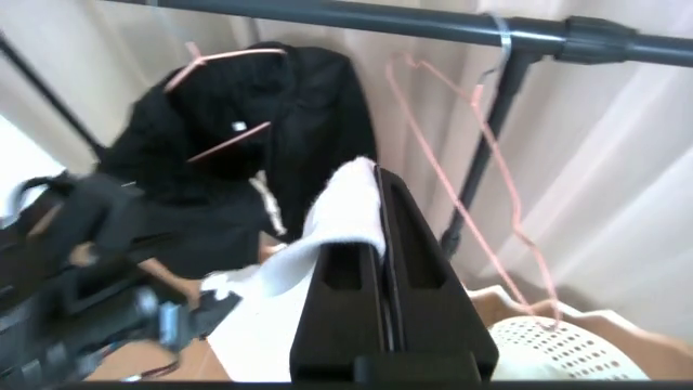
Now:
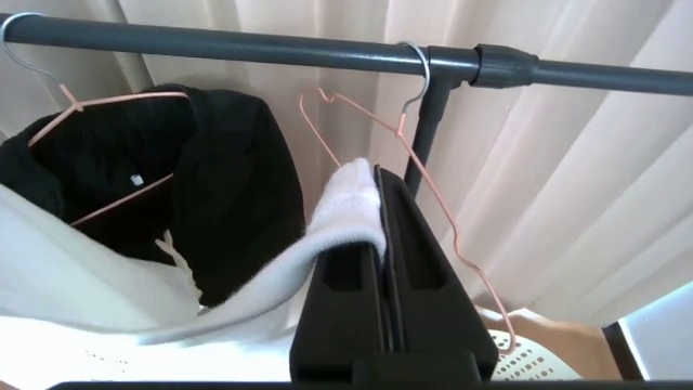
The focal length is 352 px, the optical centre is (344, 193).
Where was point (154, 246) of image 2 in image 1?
[248, 184]
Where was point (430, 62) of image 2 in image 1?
[512, 34]
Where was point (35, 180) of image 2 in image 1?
[165, 119]
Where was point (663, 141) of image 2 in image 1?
out of view
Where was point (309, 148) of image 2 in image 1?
[394, 111]
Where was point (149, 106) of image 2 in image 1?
[252, 61]
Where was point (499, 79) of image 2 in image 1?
[587, 55]
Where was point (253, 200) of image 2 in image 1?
[335, 156]
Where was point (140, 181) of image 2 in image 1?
[240, 127]
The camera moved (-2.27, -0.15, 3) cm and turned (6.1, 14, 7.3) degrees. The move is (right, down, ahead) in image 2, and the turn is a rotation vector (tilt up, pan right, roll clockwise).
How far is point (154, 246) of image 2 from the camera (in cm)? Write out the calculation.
In image 1: (248, 184)
Lens distortion: small
Without the rotation = (248, 184) rotated by (-6.1, -14, -7.3) degrees = (148, 242)
Parallax in x = 148 − 154 = -6 px, too small to triangulate
Depth by eye ≈ 48.2 cm
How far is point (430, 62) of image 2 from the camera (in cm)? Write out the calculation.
In image 1: (512, 34)
Lens distortion: small
Without the rotation = (512, 34) rotated by (-6.1, -14, -7.3) degrees = (395, 74)
Parallax in x = 395 − 430 = -35 px
Pixels from centre = 395 − 344 = 51 px
Depth = (focal length × move right − pixels from centre × move ahead) / parallax = (352 × (-2.27) − 51 × 3) / (-35) = (-799.04 − 153) / (-35) = -952.04 / (-35) = 27.2 cm
